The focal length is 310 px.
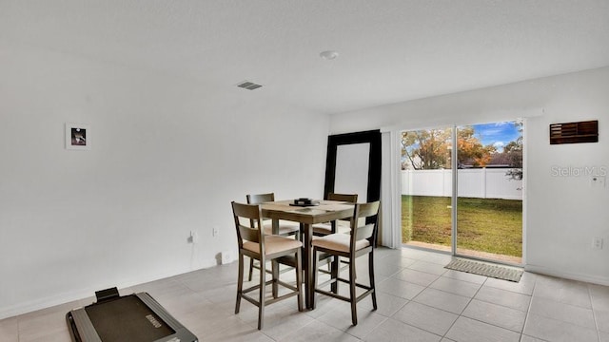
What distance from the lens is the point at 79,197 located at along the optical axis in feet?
9.91

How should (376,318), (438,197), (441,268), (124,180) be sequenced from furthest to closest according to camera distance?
1. (438,197)
2. (441,268)
3. (124,180)
4. (376,318)

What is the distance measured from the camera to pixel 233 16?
226cm

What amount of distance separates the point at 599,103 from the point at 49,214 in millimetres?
5774

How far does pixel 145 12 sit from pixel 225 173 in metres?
2.31

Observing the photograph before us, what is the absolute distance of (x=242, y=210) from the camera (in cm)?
259

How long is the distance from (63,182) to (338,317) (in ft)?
9.38

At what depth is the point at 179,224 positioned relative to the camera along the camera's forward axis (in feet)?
12.3

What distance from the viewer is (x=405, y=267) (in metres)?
3.98

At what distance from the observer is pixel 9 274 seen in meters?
2.67

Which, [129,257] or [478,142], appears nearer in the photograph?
[129,257]

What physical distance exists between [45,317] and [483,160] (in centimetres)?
522

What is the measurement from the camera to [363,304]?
291 centimetres

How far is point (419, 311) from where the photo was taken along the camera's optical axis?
2762mm

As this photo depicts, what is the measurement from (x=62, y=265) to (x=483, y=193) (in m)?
5.04

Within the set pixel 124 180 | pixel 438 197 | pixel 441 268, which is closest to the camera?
pixel 124 180

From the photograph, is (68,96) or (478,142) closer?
(68,96)

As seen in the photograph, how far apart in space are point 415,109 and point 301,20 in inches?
118

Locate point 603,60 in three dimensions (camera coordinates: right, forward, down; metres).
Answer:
(3.06, 3.13, -1.13)

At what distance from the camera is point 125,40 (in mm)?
2656

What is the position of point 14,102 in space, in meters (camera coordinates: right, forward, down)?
(-2.54, 2.68, -0.60)

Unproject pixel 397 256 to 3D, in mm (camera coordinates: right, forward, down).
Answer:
(1353, 4469, 1256)

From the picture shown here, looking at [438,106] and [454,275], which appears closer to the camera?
[454,275]
